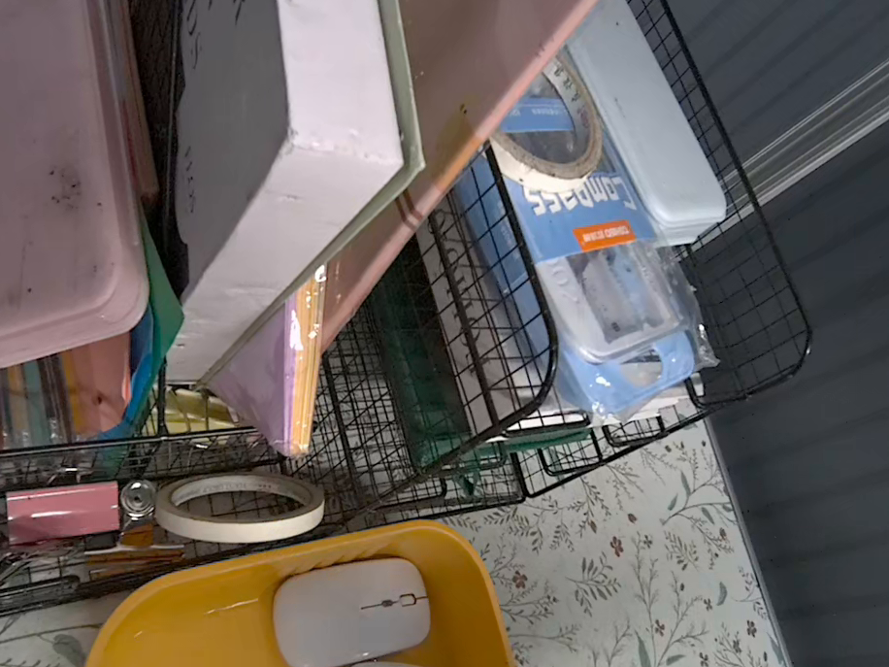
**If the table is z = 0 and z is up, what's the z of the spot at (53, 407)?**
4.2 centimetres

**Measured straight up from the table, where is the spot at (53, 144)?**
13.7 centimetres

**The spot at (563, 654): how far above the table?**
0.0 centimetres

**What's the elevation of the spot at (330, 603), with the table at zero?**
2.7 centimetres

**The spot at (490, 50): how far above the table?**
28.4 centimetres

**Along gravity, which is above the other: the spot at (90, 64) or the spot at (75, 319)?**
the spot at (90, 64)

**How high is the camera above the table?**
40.0 centimetres

